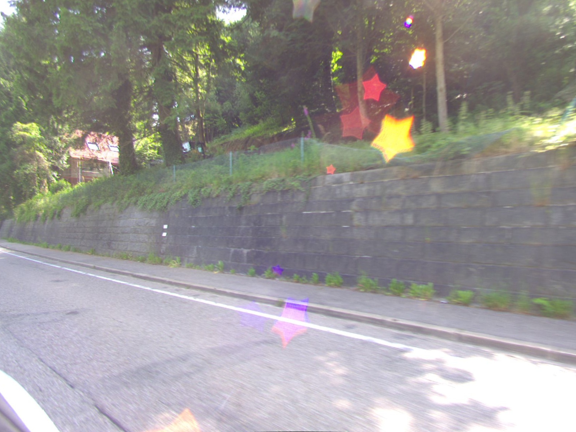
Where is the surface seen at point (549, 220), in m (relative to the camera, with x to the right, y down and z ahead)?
(3.86, 0.06, 5.16)

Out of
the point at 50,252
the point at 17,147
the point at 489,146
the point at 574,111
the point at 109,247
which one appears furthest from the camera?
the point at 17,147

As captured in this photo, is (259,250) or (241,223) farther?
(241,223)

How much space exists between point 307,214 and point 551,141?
15.7 ft

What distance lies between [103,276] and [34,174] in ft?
107

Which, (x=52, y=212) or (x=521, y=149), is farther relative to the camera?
(x=52, y=212)

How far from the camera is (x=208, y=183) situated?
459 inches

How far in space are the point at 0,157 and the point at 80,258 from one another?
29705 millimetres

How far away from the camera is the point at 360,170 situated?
25.4 feet

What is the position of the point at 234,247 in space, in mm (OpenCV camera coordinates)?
(-1428, 840, 9810)

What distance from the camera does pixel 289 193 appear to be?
29.2 feet

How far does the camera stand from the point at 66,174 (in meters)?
46.5

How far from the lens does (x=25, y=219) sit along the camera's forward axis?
107 ft

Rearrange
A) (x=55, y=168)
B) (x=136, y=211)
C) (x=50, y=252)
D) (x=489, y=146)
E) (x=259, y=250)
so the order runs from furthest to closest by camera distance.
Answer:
1. (x=55, y=168)
2. (x=50, y=252)
3. (x=136, y=211)
4. (x=259, y=250)
5. (x=489, y=146)

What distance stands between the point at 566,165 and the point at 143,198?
45.4ft

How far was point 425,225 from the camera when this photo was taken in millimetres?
6398

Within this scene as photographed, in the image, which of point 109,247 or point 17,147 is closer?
point 109,247

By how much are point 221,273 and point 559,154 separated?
792 cm

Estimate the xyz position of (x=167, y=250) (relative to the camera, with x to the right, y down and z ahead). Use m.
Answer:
(-4.10, 1.12, 12.42)

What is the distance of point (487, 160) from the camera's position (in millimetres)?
5937

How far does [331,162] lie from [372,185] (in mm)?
1607

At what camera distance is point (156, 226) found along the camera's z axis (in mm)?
13278

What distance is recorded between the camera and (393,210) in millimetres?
6884
